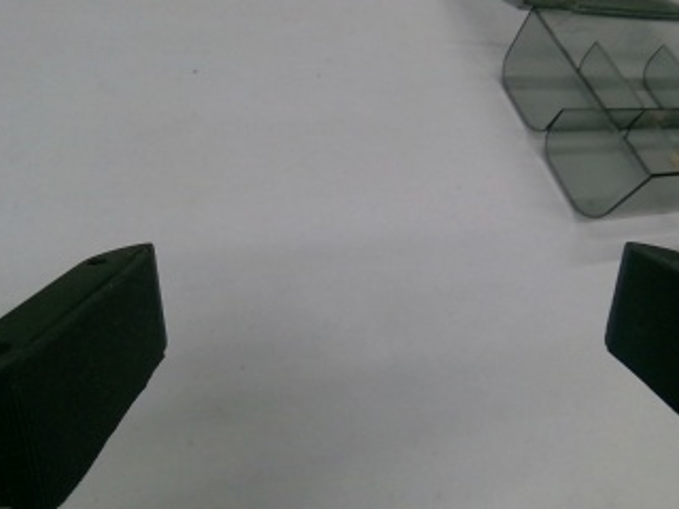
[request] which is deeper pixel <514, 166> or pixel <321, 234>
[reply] pixel <514, 166>
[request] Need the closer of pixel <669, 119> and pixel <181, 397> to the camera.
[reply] pixel <181, 397>
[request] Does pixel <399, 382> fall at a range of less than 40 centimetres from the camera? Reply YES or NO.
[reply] YES
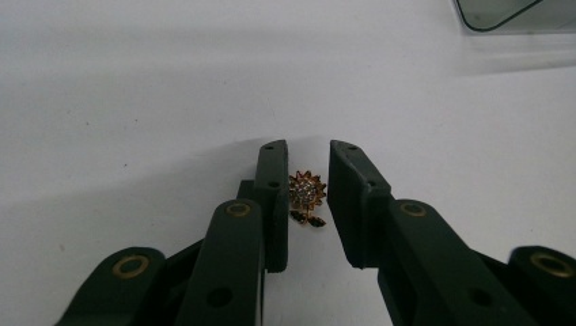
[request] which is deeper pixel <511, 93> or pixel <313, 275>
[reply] pixel <511, 93>
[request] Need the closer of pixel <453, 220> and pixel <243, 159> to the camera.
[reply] pixel <243, 159>
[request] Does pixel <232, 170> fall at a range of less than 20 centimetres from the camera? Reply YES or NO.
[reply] YES
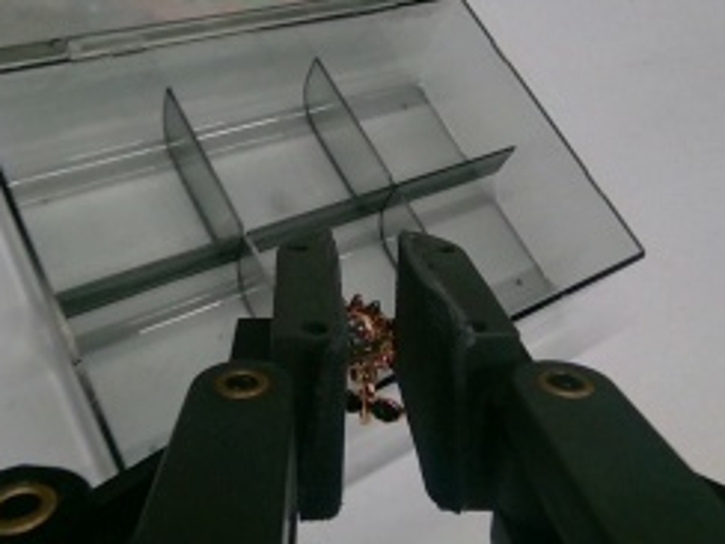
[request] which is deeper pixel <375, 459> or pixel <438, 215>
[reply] pixel <438, 215>
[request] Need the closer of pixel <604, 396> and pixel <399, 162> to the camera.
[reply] pixel <604, 396>
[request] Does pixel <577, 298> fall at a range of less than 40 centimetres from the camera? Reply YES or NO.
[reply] YES
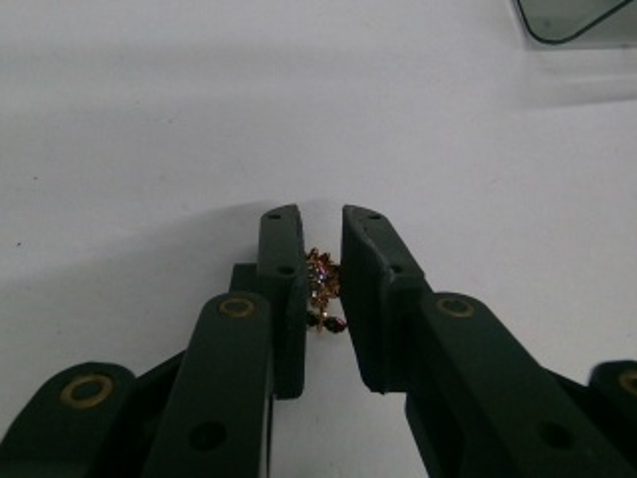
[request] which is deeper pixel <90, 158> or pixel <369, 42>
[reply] pixel <369, 42>
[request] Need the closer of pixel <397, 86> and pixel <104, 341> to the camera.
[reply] pixel <104, 341>
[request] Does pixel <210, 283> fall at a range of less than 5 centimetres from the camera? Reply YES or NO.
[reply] NO
